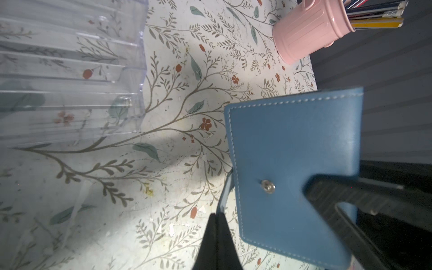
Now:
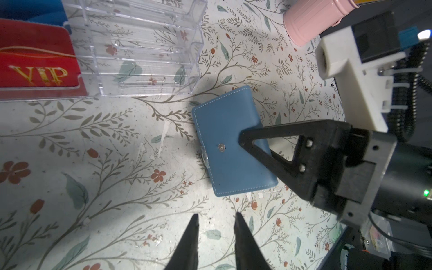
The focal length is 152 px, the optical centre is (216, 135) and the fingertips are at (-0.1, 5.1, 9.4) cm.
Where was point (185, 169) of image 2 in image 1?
[114, 256]
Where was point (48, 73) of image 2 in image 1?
out of view
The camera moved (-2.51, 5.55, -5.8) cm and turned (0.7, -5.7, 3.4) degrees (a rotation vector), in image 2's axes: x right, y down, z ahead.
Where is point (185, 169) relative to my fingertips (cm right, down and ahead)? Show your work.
Same point in image 1: (114, 256)
Lens distortion: small
Corrected for the turn = (114, 256) rotated by (-0.7, 5.7, -3.4) degrees = (141, 257)
Parallax in y = 257 − 169 = 88 px
Pixels from centre = 257 − 135 = 122 px
Depth = (focal length × move down − pixels from centre × move ahead) / parallax = (152 × 5.55 − 122 × (-5.8)) / 88 = (843.6 − (-707.6)) / 88 = 1551.2 / 88 = 17.6 cm
Right of the camera ≈ -3.6 cm
Down from the camera ≈ 3.7 cm
Offset = (right, down, depth) − fingertips = (-3.6, 3.7, 17.6) − (-0.1, 5.1, 9.4) = (-3.5, -1.4, 8.2) cm
Between the fingers? no
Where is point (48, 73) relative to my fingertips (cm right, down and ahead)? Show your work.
Same point in image 1: out of view, so can't triangulate
Depth by eye ≈ 11.9 cm
Right of the camera ≈ -13.2 cm
Down from the camera ≈ -4.5 cm
Offset = (right, down, depth) − fingertips = (-13.2, -4.5, 11.9) − (-0.1, 5.1, 9.4) = (-13.1, -9.6, 2.5) cm
Between the fingers? no
